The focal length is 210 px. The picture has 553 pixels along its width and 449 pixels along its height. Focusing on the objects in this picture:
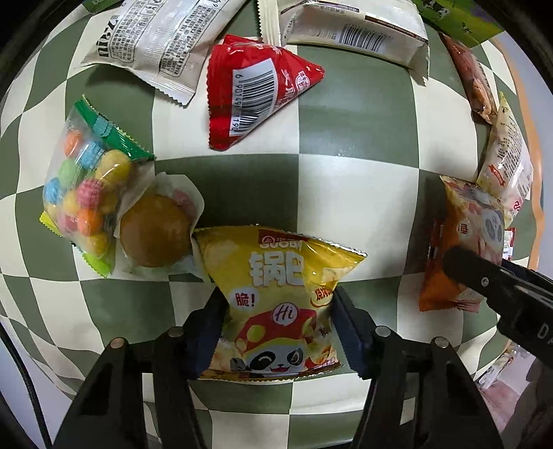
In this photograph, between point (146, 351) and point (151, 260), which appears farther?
point (151, 260)

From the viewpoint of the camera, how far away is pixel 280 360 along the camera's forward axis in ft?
0.30

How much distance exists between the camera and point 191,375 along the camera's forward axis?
0.204 feet

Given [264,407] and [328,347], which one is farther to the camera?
[264,407]

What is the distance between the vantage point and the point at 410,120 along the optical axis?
0.10 metres

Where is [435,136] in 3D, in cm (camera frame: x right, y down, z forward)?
(10.9, -6.7, 10.5)

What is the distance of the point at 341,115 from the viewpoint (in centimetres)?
10.2

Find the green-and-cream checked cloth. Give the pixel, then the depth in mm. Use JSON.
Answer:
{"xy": [352, 145], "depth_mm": 106}

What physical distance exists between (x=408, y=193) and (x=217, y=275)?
0.12 meters

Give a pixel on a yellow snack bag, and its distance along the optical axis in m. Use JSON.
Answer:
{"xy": [276, 273], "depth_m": 0.099}

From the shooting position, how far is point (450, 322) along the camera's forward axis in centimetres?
14.1

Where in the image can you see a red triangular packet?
(255,89)

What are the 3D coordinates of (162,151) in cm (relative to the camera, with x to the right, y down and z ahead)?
(-6.5, -4.6, 10.1)

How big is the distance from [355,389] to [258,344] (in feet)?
0.45

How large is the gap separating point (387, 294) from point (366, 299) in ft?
0.05

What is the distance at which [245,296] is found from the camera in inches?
3.78

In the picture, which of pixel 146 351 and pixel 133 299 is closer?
pixel 146 351

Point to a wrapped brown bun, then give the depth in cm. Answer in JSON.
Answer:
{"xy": [155, 238], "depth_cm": 9.7}

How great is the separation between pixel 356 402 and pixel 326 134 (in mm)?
240

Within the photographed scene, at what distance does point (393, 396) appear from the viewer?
42mm

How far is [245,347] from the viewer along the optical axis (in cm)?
9.2
